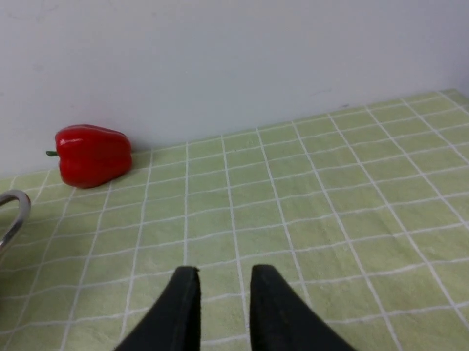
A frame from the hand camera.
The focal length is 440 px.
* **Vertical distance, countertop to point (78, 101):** 87 millimetres
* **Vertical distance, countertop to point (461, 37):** 63 millimetres
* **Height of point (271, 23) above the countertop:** 132 millimetres
